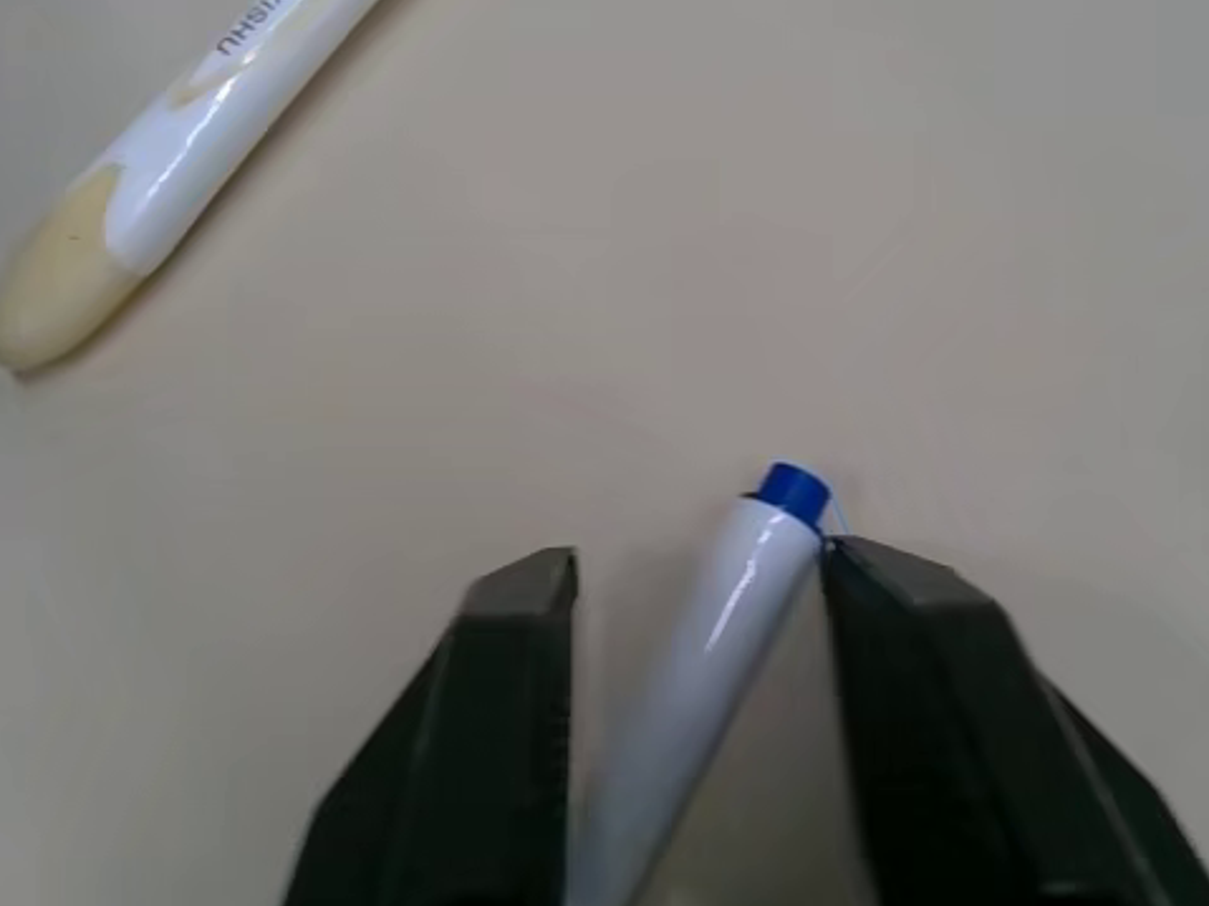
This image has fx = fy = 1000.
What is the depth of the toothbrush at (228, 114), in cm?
15.3
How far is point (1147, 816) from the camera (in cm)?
6.3
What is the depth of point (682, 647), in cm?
9.7
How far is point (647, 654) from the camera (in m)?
0.10
